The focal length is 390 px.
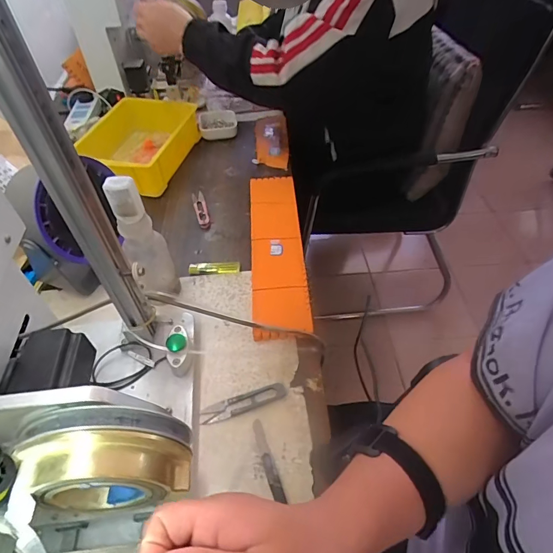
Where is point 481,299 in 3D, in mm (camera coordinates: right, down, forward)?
(698, 77, 1334)

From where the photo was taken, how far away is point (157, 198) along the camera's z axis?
0.717m

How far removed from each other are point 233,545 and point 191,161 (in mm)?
689

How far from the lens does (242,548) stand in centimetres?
23.8

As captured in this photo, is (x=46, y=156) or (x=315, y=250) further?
(x=315, y=250)

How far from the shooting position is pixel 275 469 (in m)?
0.416

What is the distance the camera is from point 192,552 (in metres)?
0.239

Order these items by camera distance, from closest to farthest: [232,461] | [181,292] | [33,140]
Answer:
[33,140]
[232,461]
[181,292]

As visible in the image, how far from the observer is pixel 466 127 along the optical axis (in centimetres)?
95.8

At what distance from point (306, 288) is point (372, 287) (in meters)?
0.904

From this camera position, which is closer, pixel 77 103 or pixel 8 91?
pixel 8 91

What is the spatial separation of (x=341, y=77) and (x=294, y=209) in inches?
9.99

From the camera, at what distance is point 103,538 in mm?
363

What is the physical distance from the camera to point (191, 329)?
1.706ft

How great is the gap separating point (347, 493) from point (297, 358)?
21.4 centimetres

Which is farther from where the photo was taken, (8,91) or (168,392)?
(168,392)

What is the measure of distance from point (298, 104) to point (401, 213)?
1.368 ft

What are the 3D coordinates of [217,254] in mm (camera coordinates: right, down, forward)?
(-95, -36, 633)

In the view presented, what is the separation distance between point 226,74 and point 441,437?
649mm

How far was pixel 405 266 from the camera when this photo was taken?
1680 millimetres

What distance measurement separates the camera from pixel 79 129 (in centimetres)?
82.1

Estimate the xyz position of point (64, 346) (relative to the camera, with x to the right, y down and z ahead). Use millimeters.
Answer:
(-209, 68, 385)

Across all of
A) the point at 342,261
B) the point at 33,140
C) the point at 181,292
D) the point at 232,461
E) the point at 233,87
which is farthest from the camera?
the point at 342,261
